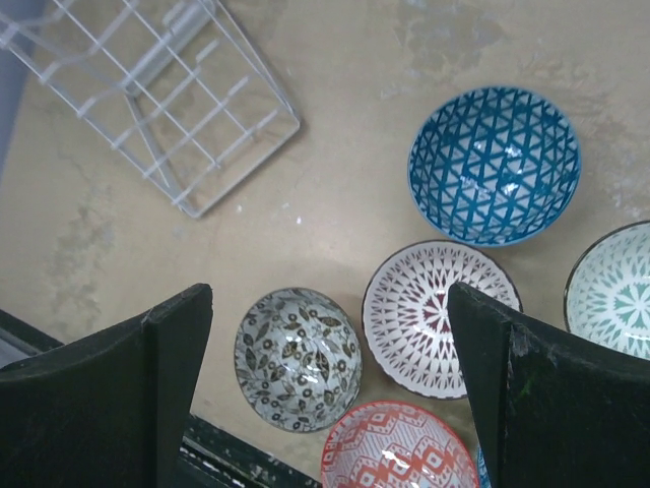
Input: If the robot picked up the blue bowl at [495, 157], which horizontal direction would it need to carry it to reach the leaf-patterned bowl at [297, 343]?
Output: Left
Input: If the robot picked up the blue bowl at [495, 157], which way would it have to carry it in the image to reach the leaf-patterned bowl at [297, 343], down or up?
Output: Down
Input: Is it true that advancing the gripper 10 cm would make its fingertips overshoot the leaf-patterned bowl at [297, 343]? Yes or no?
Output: Yes
